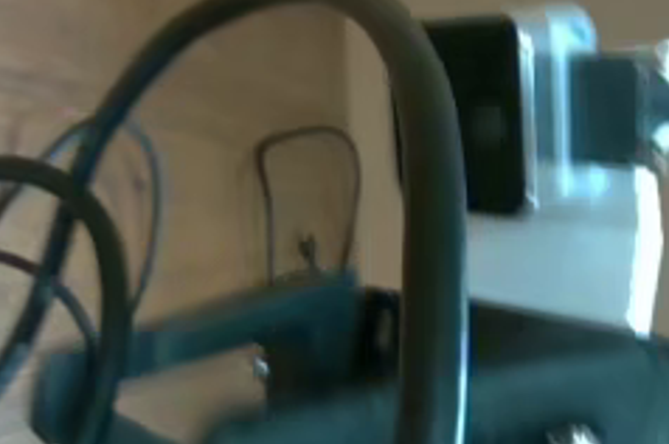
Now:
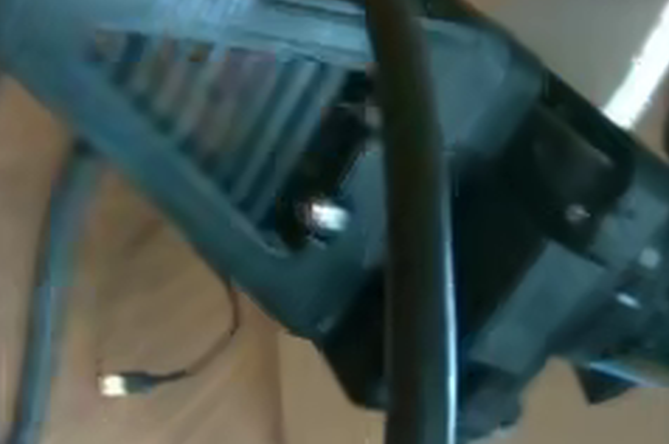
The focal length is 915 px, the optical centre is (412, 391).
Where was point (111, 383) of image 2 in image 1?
out of view
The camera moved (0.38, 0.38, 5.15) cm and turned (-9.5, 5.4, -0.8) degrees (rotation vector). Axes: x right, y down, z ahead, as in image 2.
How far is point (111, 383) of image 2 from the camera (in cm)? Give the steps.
Match in image 1: out of view, so can't triangulate
Depth by eye: about 63.7 cm
